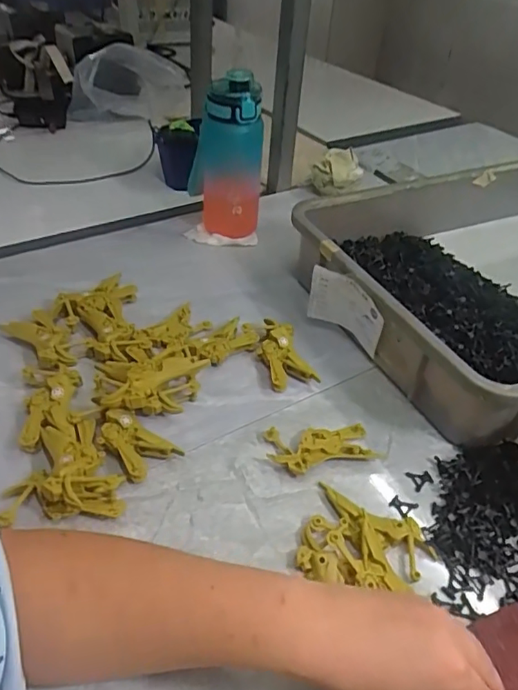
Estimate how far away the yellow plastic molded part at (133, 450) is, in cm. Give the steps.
Opposite edges: (105, 412), (168, 457)
Real span ≈ 6.9 cm
Span in the image = √((168 − 105)² + (457 − 412)²) = 77 px
Focal length ≈ 540 px
Distance from the camera = focal length × real span ÷ span in the image = 540 × 6.9 ÷ 77 = 48.4 cm
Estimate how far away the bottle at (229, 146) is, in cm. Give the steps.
Opposite edges: (235, 69), (230, 240)
Real span ≈ 23.3 cm
Span in the image = √((235 − 230)² + (240 − 69)²) = 171 px
Distance from the camera = focal length × real span ÷ span in the image = 540 × 23.3 ÷ 171 = 73.6 cm
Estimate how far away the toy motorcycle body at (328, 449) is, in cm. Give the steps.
Opposite edges: (270, 459), (379, 454)
Real span ≈ 10.2 cm
Span in the image = √((379 − 270)² + (459 − 454)²) = 109 px
Distance from the camera = focal length × real span ÷ span in the image = 540 × 10.2 ÷ 109 = 50.5 cm
